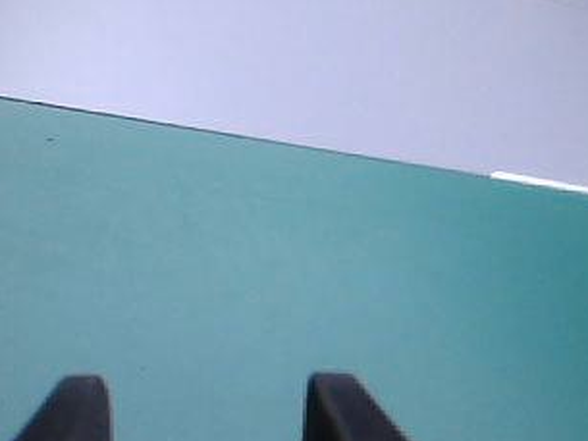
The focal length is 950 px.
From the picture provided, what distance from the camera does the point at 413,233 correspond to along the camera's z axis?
667 mm

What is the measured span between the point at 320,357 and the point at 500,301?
179 mm

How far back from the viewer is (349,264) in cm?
61.1

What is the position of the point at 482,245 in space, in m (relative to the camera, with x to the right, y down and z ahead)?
(0.135, 0.018, 0.706)

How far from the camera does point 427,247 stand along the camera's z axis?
666 millimetres

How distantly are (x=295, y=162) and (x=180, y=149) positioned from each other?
3.60 inches

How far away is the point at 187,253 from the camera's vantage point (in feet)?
1.767

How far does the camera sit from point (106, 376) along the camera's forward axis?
1.512ft

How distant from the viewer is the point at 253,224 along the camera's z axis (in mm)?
583

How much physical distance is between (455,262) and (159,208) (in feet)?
0.758

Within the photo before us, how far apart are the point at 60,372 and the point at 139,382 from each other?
4.1cm

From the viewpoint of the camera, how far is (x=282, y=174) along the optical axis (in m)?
0.627

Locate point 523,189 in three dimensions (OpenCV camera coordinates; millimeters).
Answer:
(182, -25, 784)

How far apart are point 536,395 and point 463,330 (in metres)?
0.062

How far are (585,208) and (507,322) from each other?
0.195 metres

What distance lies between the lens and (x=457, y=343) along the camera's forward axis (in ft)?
2.045

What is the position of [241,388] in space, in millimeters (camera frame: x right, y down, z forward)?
(-28, 88, 504)

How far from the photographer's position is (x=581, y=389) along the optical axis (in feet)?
2.183
